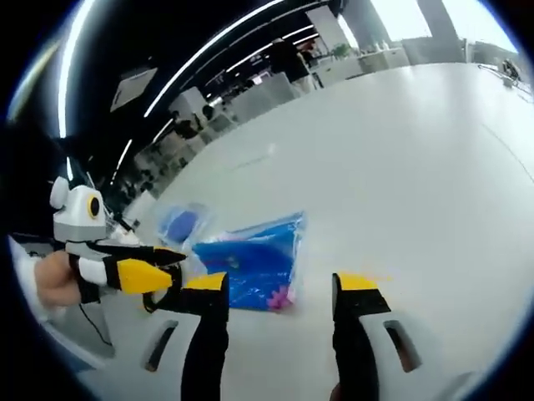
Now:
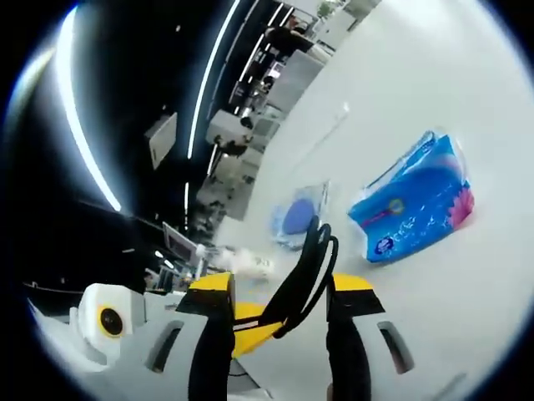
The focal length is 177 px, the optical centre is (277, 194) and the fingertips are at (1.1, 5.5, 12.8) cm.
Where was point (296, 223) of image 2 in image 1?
[176, 231]
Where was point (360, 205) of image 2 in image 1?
[203, 246]
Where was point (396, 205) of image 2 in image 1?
[233, 262]
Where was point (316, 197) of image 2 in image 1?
[200, 217]
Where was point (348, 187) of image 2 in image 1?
[221, 223]
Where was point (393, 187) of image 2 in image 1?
[235, 246]
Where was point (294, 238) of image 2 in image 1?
[172, 244]
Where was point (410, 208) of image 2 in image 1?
[243, 270]
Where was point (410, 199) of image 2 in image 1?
[246, 263]
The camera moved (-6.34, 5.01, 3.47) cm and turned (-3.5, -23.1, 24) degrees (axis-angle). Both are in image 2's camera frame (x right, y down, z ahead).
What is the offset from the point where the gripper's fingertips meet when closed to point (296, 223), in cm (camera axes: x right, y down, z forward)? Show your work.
Same point in image 1: (176, 231)
Lens distortion: too large to triangulate
Depth ≈ 34.9 cm
Right of the camera = (x − centre x) × depth ÷ focal length = (296 − 277) × 34.9 ÷ 177 = 3.7 cm
Down from the camera = (y − centre y) × depth ÷ focal length = (223 − 194) × 34.9 ÷ 177 = 5.7 cm
Offset = (right, down, depth) − fingertips = (3.7, 5.7, 34.9) − (1.1, 5.5, 12.8) = (2.6, 0.2, 22.1) cm
Between the fingers? no
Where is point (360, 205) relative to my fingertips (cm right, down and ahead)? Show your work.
Same point in image 1: (203, 246)
Lens distortion: too large to triangulate
Depth ≈ 16.7 cm
Right of the camera ≈ 8.4 cm
Down from the camera ≈ 1.2 cm
Offset = (right, down, depth) − fingertips = (8.4, 1.2, 16.7) − (1.1, 5.5, 12.8) = (7.3, -4.3, 3.9) cm
Between the fingers? no
